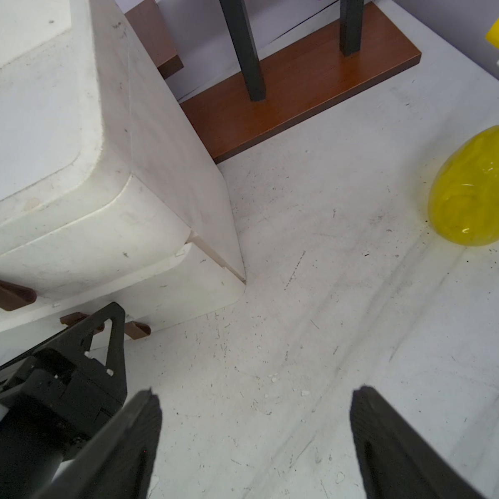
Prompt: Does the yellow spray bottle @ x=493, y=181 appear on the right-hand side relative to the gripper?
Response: yes

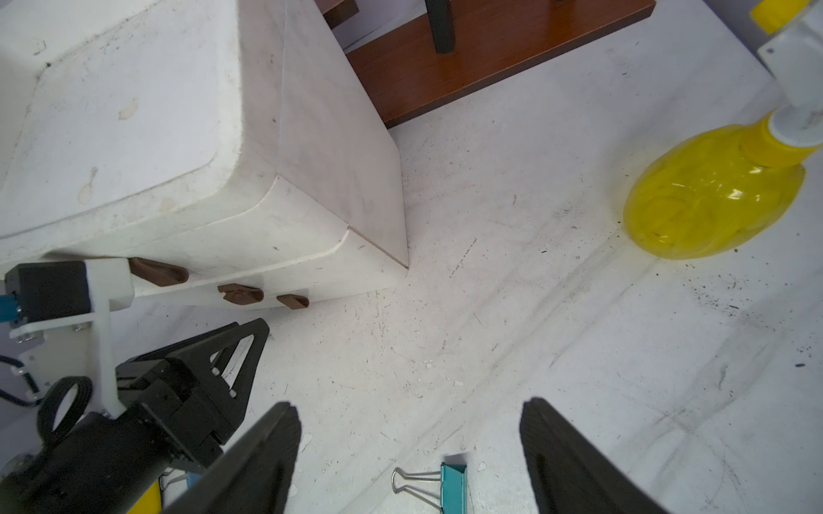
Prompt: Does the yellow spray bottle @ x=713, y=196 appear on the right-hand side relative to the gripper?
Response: yes

